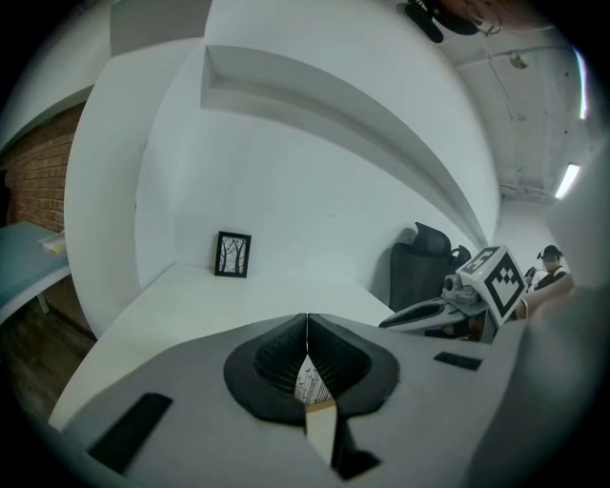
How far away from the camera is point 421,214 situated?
774 mm

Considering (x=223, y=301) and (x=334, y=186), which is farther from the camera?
(x=334, y=186)

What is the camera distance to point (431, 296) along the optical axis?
0.748 meters

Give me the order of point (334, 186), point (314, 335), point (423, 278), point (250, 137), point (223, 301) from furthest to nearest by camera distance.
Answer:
point (423, 278)
point (334, 186)
point (250, 137)
point (223, 301)
point (314, 335)

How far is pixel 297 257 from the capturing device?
1.870 ft

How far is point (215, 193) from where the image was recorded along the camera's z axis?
420 mm

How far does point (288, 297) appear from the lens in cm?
44.0

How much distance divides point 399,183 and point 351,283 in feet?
1.921

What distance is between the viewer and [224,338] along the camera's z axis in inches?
2.39

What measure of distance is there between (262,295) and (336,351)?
39.2 centimetres

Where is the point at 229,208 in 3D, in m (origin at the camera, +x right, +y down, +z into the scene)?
(-0.262, -0.116, 0.446)

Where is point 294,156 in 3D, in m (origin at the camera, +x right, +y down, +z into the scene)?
(-0.045, -0.308, 0.470)

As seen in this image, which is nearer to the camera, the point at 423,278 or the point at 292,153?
the point at 292,153

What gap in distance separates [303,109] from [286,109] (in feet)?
0.219

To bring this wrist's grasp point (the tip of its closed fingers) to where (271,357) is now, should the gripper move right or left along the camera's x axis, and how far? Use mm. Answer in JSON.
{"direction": "left", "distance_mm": 26}

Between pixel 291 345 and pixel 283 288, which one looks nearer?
pixel 291 345

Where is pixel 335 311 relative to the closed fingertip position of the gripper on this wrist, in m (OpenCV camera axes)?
(0.085, 0.166, 0.316)

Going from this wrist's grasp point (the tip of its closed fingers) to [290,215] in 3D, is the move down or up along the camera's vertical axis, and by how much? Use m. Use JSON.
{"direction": "up", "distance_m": 0.151}

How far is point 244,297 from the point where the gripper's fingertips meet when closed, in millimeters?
346

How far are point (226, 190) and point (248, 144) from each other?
174 millimetres

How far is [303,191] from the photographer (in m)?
0.513

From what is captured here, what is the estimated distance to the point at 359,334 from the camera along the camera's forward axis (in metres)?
0.069

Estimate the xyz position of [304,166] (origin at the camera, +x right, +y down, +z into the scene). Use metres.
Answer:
(-0.008, -0.280, 0.491)

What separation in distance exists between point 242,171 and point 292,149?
0.191 meters

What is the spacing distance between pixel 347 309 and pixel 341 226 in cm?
33.1

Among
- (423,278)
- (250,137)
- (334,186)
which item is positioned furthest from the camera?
(423,278)

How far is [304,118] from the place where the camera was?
440 millimetres
